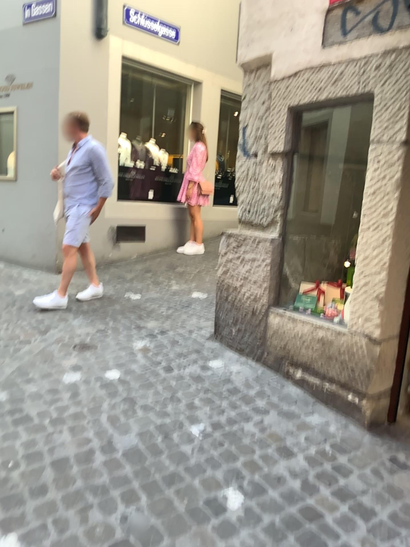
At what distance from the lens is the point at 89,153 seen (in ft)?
13.1

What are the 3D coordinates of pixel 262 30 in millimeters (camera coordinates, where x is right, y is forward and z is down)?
(357, 2859, -1523)

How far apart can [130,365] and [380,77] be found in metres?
2.20

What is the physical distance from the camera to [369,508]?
1.88 metres

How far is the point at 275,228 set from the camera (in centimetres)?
296

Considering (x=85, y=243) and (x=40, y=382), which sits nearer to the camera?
(x=40, y=382)

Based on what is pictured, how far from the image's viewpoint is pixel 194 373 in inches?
114

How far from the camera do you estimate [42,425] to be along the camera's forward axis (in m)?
2.25

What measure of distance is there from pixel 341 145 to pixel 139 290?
2.61 m

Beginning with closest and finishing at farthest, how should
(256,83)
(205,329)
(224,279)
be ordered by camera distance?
1. (256,83)
2. (224,279)
3. (205,329)

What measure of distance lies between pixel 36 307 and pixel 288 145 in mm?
2600

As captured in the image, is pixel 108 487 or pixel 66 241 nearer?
pixel 108 487

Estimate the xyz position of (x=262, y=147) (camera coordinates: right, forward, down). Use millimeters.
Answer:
(372, 2975, -815)

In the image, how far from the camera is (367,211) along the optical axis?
236 centimetres

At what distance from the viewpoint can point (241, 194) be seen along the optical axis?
10.5 ft

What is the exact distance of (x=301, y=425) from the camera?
7.99ft

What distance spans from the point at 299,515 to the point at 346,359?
935 mm

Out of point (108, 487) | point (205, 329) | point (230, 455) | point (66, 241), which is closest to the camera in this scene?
point (108, 487)

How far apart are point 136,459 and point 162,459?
12cm

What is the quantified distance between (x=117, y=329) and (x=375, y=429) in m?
2.02

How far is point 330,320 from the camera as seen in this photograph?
2936 mm

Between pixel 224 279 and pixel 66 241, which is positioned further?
pixel 66 241

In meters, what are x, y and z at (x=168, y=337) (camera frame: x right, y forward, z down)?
(-0.28, 3.47, 0.50)
